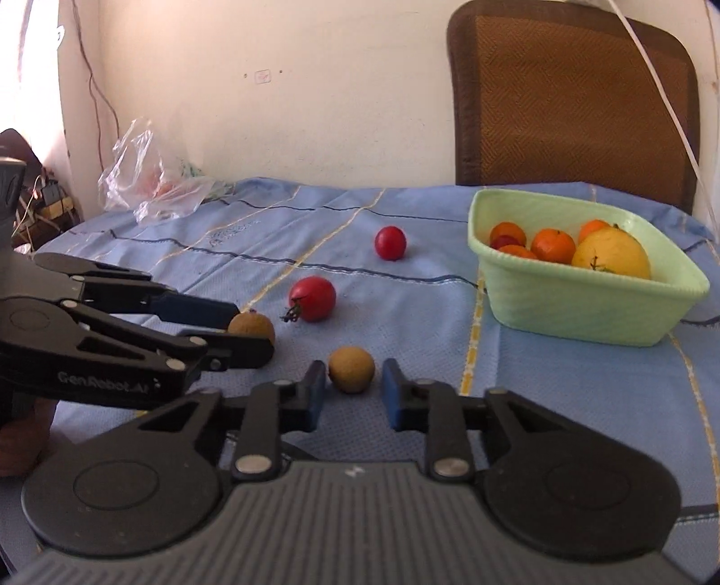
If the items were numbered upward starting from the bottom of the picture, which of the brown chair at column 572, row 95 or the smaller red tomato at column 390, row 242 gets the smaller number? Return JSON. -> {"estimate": "the smaller red tomato"}
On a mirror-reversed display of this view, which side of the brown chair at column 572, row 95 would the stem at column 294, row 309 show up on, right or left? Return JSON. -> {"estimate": "right"}
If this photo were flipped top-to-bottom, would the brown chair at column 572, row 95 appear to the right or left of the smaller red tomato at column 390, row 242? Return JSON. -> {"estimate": "right"}
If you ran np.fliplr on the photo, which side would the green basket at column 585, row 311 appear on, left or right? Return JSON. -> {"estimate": "left"}
